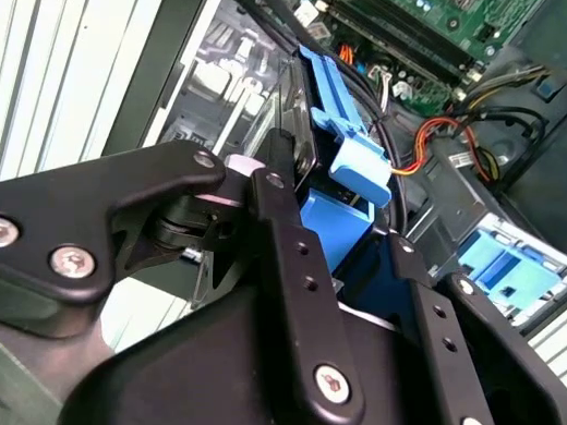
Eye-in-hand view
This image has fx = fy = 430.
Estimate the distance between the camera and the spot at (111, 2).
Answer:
Around 38.4 centimetres.
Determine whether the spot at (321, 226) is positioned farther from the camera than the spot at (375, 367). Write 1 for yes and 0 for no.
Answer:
1
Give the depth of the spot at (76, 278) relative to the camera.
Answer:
It's roughly 6.5 centimetres from the lens.
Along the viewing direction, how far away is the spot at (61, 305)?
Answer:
Its depth is about 6.3 centimetres.
